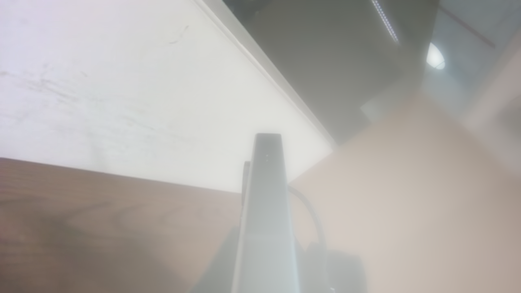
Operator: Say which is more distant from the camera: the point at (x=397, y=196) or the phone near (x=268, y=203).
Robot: point at (x=397, y=196)
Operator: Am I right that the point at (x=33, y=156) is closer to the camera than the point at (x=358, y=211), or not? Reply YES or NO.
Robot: YES
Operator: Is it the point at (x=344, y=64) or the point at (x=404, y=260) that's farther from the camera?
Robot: point at (x=404, y=260)
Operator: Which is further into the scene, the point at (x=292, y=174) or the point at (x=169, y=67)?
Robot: point at (x=292, y=174)
